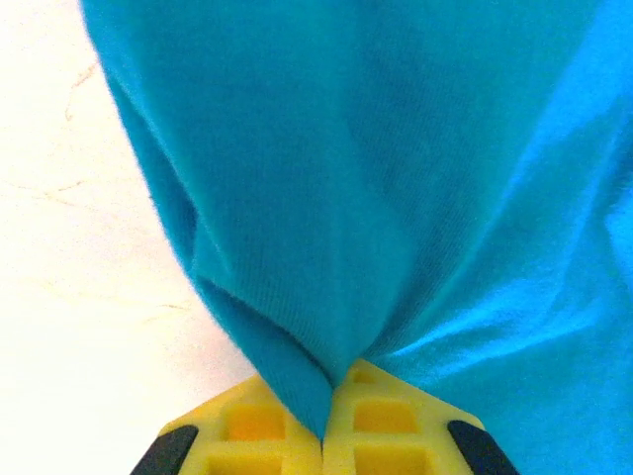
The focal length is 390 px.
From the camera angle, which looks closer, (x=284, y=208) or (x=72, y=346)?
(x=284, y=208)

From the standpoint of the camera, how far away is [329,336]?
0.253 feet

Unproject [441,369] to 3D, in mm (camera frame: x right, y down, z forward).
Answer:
(38, 41, 119)

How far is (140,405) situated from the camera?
0.440 ft

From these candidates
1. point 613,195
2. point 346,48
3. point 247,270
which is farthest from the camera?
point 613,195

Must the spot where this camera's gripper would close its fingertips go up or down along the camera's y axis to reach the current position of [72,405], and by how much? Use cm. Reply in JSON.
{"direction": "down", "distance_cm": 2.4}

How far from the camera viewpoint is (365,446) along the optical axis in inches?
2.28

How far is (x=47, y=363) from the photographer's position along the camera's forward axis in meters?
0.131

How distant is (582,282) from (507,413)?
0.050 m

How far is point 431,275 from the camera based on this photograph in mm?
106

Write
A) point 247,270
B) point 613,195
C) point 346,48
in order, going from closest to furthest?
1. point 247,270
2. point 346,48
3. point 613,195

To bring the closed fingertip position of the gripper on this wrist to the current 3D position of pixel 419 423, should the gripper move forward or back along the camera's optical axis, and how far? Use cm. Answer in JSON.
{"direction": "back", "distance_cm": 3.0}

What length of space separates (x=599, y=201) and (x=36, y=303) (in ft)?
0.595

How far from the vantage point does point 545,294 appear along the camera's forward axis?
0.117m

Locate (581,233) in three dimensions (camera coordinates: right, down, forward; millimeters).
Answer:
(80, -1, 117)

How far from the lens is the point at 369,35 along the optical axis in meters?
0.101

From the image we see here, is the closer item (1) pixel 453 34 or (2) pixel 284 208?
(2) pixel 284 208

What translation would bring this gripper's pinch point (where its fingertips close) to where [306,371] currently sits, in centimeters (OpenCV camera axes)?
(-0.4, -1.0, -2.1)

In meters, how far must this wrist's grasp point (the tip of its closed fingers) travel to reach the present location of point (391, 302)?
0.026

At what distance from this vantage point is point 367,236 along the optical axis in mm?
93

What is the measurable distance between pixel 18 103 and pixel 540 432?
0.646 ft

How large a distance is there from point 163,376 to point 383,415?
0.089 meters

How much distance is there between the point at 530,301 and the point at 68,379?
15.3 cm

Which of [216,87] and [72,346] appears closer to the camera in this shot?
[216,87]

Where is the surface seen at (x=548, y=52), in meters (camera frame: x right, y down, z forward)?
(0.063, -0.050, 0.105)

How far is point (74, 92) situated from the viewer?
0.368ft

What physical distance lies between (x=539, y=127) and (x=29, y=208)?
0.508 feet
